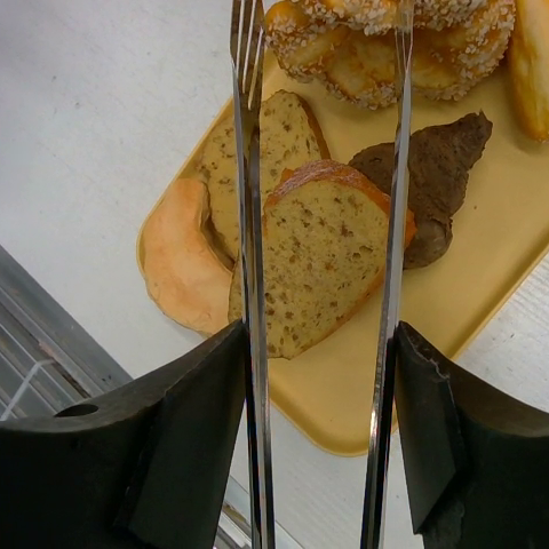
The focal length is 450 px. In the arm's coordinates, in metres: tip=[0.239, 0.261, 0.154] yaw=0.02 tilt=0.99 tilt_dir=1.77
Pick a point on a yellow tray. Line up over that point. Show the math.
Yellow tray: at (528, 189)
Spot straight below the gripper: (389, 325)
Gap right in the picture ≈ 0.084 m
Gap up in the picture ≈ 0.080 m
Picture right, in the arm's axes = (cos(yaw), sin(yaw)) = (cos(0.02), sin(0.02)) = (1.000, 0.020)
Picture up, in the arm's axes = (-sin(yaw), cos(yaw)) = (-0.020, 1.000)
Move = gap right · picture right + gap up · picture up = 0.084 · (1.000, 0.020) + 0.080 · (-0.020, 1.000) = (0.082, 0.082) m
New position = tip + move = (0.239, 0.261) + (0.082, 0.082) = (0.321, 0.343) m
Length of the move = √(0.082² + 0.082²) = 0.116 m
Lined up to begin with (within 0.02 m)? 0.116 ≥ 0.02, so no
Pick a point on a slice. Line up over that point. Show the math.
Slice: at (325, 216)
Spot straight below the gripper: (389, 325)
Gap right in the picture ≈ -0.019 m
Gap up in the picture ≈ 0.053 m
Picture right, in the arm's axes = (cos(yaw), sin(yaw)) = (cos(0.02), sin(0.02)) = (1.000, 0.020)
Picture up, in the arm's axes = (-sin(yaw), cos(yaw)) = (-0.020, 1.000)
Move = gap right · picture right + gap up · picture up = -0.019 · (1.000, 0.020) + 0.053 · (-0.020, 1.000) = (-0.020, 0.053) m
New position = tip + move = (0.239, 0.261) + (-0.020, 0.053) = (0.219, 0.314) m
Length of the move = √((-0.020)² + 0.053²) = 0.057 m
Lined up to begin with (within 0.02 m)? 0.057 ≥ 0.02, so no
